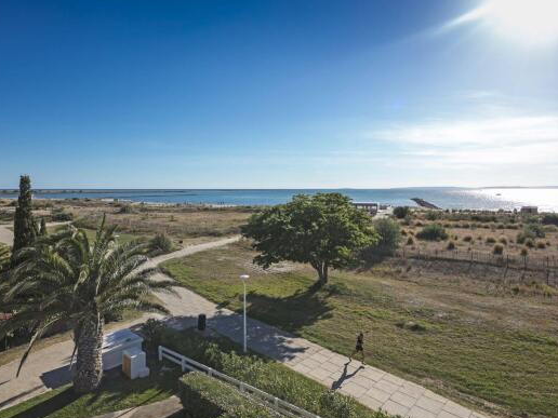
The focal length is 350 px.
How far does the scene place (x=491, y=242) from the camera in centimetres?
3517

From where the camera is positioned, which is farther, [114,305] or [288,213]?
[288,213]

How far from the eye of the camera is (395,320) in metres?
17.6

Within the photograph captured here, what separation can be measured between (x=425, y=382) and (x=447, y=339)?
3916 mm

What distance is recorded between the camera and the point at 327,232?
2134cm

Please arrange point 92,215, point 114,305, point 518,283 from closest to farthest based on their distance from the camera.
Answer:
point 114,305
point 518,283
point 92,215

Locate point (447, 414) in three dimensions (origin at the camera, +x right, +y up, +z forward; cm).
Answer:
(511, -625, 1053)

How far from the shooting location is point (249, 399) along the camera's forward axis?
964cm

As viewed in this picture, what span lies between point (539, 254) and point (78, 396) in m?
34.6

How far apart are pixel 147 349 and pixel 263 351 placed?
5.01m

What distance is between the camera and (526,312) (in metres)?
18.0

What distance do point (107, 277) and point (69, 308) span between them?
1.49m

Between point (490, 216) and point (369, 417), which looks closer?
point (369, 417)

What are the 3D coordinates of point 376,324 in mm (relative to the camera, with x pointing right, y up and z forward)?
(4861, -5753, 17264)

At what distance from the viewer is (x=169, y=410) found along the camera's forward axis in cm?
1077

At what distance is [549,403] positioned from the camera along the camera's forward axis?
10786 millimetres

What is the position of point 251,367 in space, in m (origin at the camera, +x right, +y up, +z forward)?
(-0.90, -5.23, 11.53)

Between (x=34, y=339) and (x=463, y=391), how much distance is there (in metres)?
13.3

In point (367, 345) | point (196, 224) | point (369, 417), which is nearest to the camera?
point (369, 417)

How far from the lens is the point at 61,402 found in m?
11.6

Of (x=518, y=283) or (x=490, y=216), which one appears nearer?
(x=518, y=283)

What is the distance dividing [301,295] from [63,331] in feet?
42.2

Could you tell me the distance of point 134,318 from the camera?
1895cm
